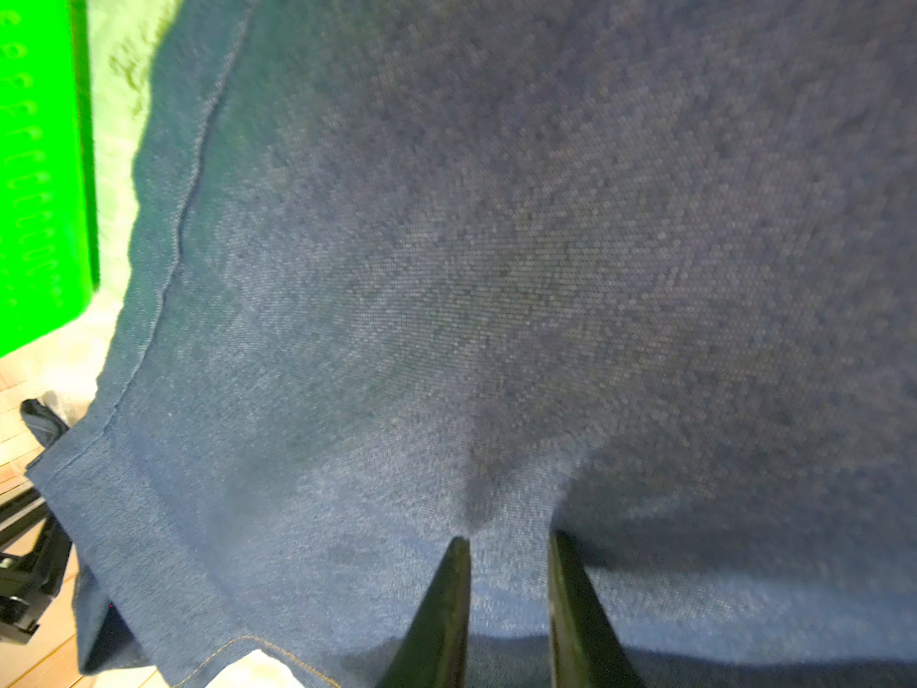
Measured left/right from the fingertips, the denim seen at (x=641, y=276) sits 24 millimetres to the right.
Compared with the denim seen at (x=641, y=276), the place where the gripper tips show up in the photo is lower.
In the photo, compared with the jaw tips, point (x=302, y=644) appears lower.
